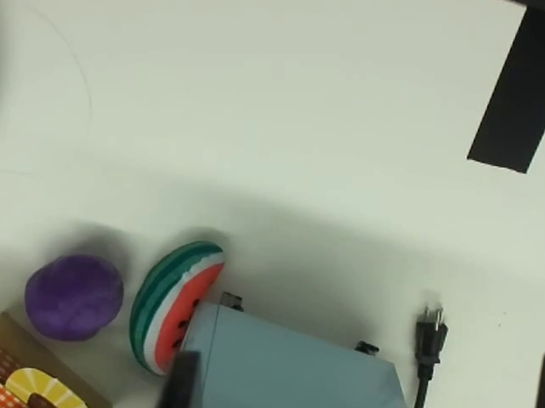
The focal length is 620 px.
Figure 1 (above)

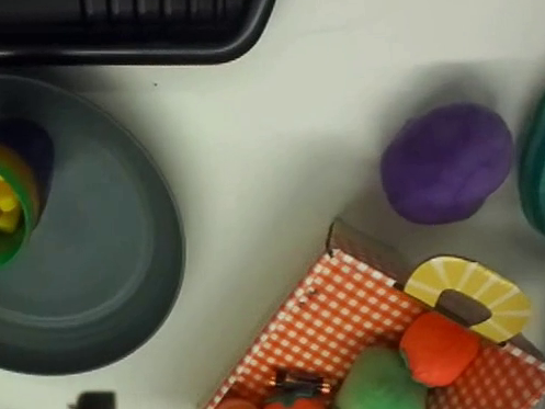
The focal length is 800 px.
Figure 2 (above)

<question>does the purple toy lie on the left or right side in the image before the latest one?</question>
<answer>Left.</answer>
